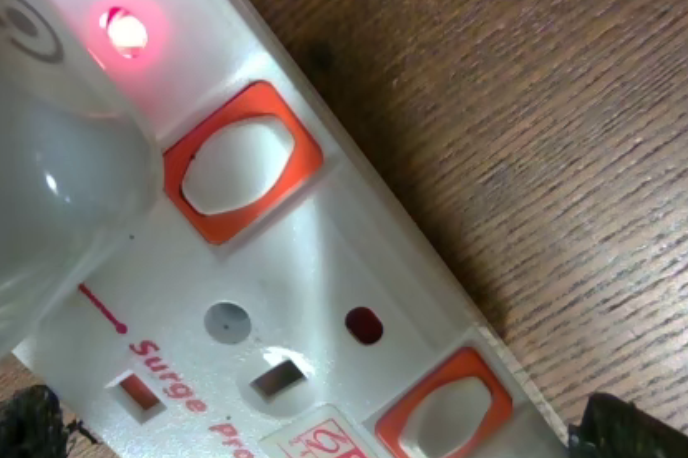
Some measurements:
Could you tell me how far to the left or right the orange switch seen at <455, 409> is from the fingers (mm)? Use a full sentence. Centering the tool tip on the orange switch seen at <455, 409> calls for a sideways translation of 22 millimeters to the right.
